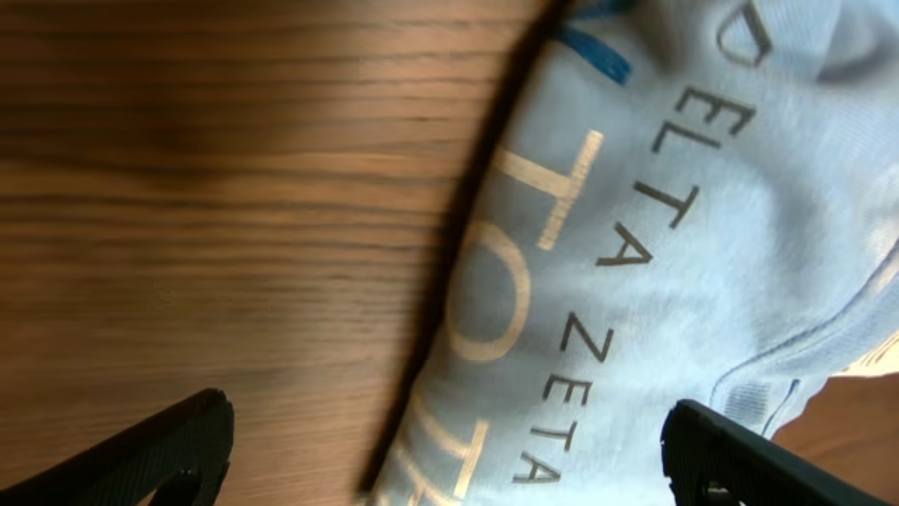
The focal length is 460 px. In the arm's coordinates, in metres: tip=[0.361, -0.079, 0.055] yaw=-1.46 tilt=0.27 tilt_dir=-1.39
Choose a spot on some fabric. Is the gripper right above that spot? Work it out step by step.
Fabric: pixel (679, 264)
Spot straight below the gripper: (397, 275)
Offset right in the picture ~ 0.067 m
Offset up in the picture ~ 0.020 m
Picture right, in the arm's axes = (cos(yaw), sin(yaw)) = (cos(-1.46), sin(-1.46)) = (0.111, -0.994)
Picture up, in the arm's axes = (-sin(yaw), cos(yaw)) = (0.994, 0.111)
Move = offset right * picture right + offset up * picture up = 0.067 * (0.111, -0.994) + 0.020 * (0.994, 0.111) = (0.027, -0.064) m
Target = tip + move = (0.361, -0.079) + (0.027, -0.064) = (0.388, -0.143) m
Distance to move = sqrt(0.027**2 + (-0.064)**2) = 0.069 m
Lined up (within 0.02 m)? 0.069 >= 0.02, so no
